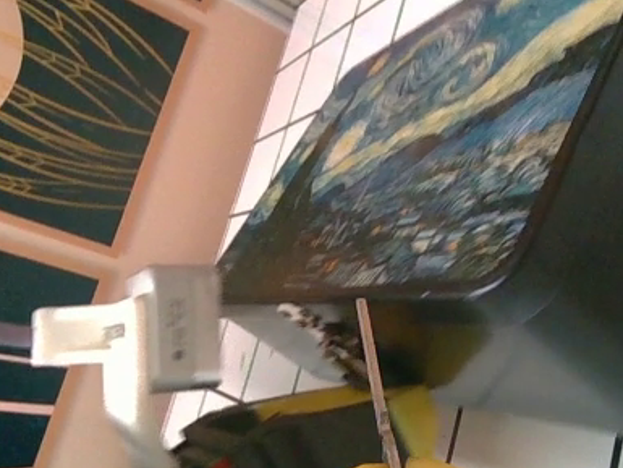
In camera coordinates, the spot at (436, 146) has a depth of 23 centimeters.
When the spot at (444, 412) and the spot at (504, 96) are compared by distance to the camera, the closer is the spot at (504, 96).
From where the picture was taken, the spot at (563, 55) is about 19 centimeters away.
